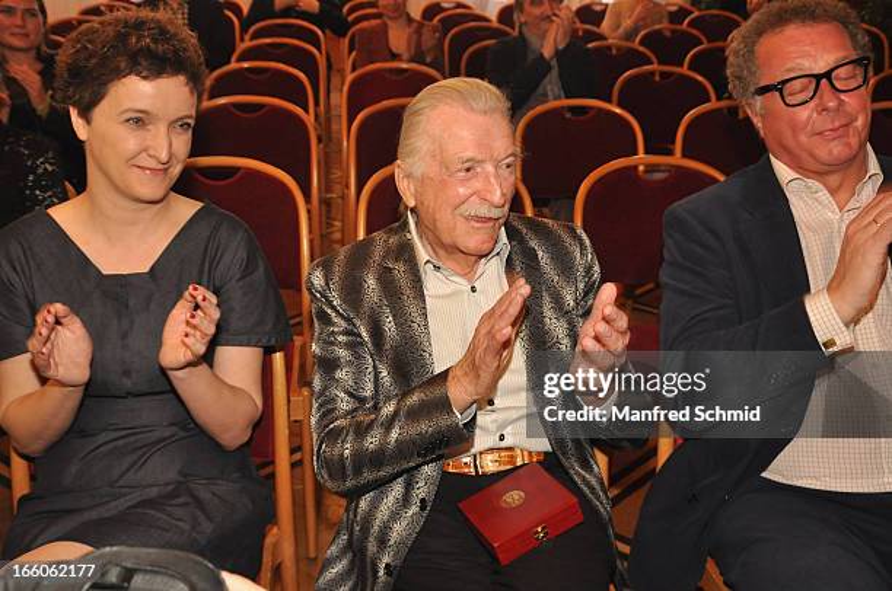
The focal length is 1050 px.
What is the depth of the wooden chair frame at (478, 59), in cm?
623.0
